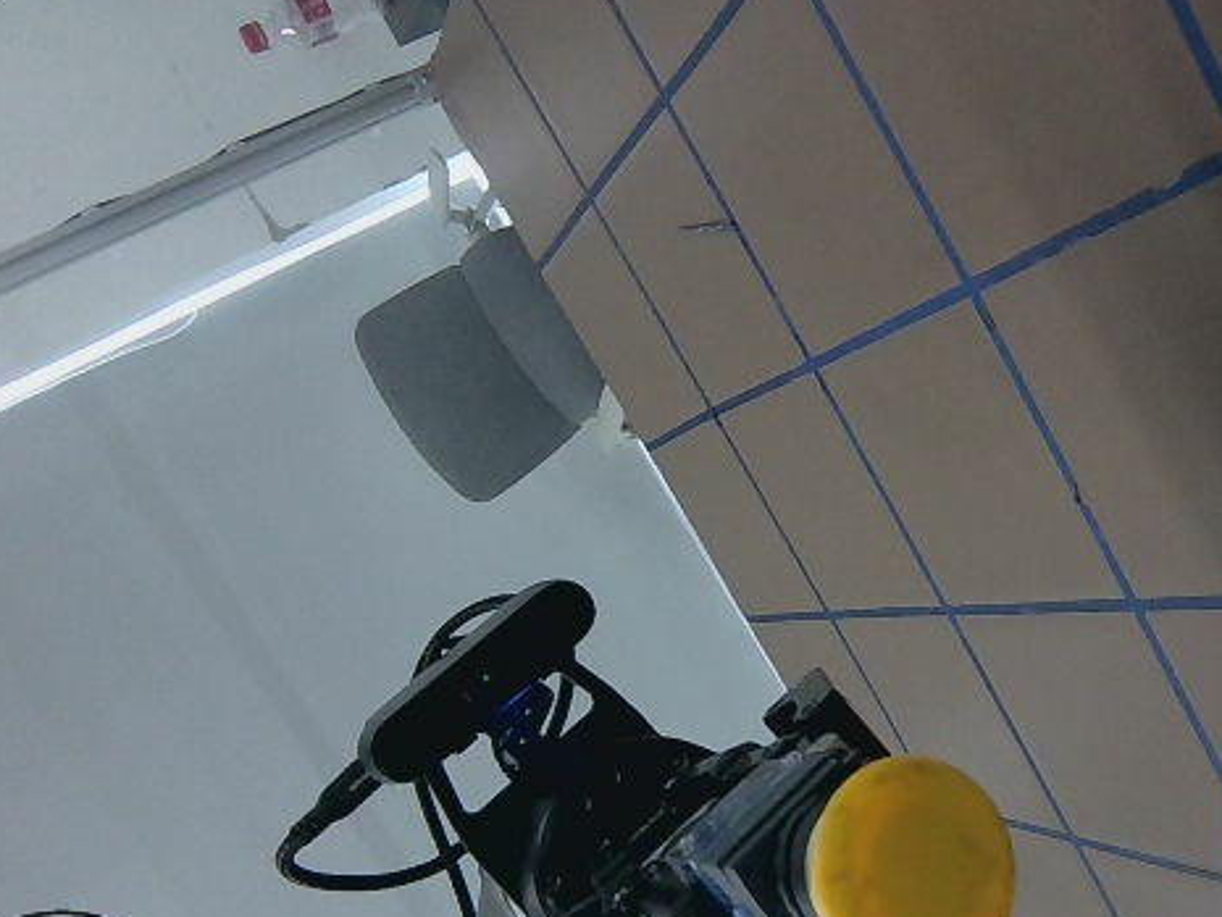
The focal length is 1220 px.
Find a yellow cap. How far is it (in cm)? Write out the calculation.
Position in the image: (913, 860)
Edges: (808, 872), (1013, 872)
Span in pixels = 1013 - 808 = 205 px
Real span ≈ 3.8 cm
Distance = focal length * real span / span in pixels = 1220 * 3.8 / 205 = 22.6 cm
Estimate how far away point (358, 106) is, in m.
1.41
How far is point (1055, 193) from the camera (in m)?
0.67
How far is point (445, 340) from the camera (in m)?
2.32
